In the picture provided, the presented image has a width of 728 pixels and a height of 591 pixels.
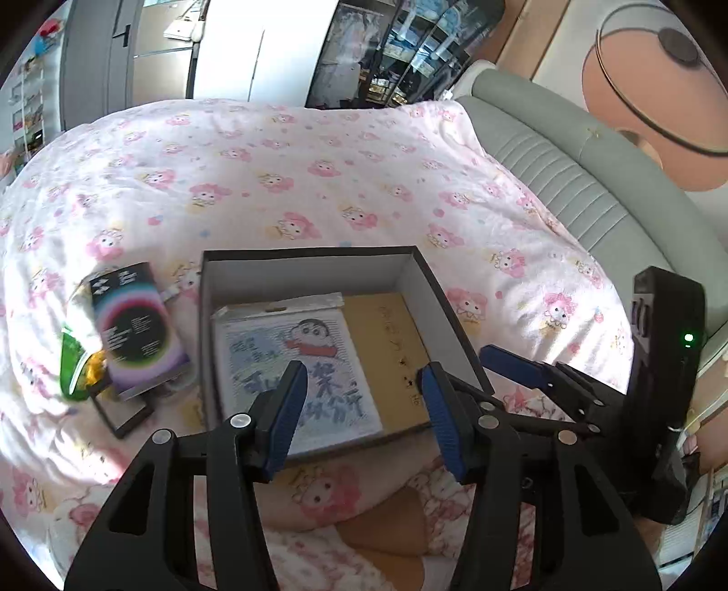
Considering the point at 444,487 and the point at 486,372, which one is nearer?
the point at 444,487

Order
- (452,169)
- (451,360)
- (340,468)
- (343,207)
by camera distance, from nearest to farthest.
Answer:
(340,468), (451,360), (343,207), (452,169)

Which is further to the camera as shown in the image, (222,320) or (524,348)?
(524,348)

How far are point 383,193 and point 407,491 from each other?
639mm

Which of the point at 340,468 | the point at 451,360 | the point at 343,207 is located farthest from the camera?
the point at 343,207

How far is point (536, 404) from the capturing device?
0.377 metres

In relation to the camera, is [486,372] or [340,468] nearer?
[340,468]

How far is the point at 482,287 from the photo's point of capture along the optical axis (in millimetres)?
502

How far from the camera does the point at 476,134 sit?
3.187 ft

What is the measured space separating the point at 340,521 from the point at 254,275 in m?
0.305

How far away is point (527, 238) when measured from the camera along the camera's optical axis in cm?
59.1

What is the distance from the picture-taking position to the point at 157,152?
1.695 ft

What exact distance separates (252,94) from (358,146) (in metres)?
1.123

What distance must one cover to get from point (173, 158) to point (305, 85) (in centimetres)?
135.3

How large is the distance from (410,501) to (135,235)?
581 millimetres

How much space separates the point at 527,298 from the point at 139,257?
27.57 inches

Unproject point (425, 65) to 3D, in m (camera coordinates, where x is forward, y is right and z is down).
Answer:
(1.506, 0.486, -1.789)

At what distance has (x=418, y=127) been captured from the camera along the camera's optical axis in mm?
981

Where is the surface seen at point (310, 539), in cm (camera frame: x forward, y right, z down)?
(21.5, -5.3, 25.3)

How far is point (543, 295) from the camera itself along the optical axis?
483 millimetres

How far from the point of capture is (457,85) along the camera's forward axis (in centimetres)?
106.3

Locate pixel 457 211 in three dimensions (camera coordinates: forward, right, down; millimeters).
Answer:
(642, 239, -226)

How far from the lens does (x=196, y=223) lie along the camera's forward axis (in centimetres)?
42.7
